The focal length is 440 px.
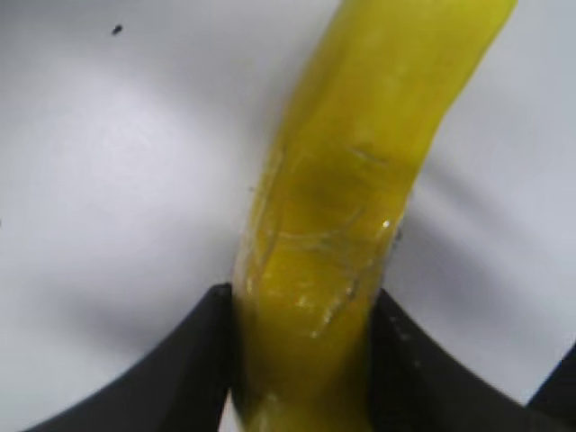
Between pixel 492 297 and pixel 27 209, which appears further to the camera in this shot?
pixel 492 297

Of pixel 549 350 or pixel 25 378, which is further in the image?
pixel 549 350

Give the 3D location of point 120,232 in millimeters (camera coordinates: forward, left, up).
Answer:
(147, 56, -10)

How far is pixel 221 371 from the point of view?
0.103m

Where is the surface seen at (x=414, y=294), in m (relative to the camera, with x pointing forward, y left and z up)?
(0.164, -0.046, -0.034)

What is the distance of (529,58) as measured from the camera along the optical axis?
0.156 m

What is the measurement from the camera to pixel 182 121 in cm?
14.2

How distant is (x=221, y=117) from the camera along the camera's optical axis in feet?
0.468

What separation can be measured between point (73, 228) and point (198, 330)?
75 millimetres

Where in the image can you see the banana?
[337,217]

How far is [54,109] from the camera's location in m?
0.135

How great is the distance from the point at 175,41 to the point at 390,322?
102mm

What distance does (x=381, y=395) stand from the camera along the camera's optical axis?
0.317 feet

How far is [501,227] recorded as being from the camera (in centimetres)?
16.8

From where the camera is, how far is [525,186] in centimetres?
16.7

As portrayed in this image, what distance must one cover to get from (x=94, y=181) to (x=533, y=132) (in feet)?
0.504

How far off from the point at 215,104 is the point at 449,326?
0.118 m
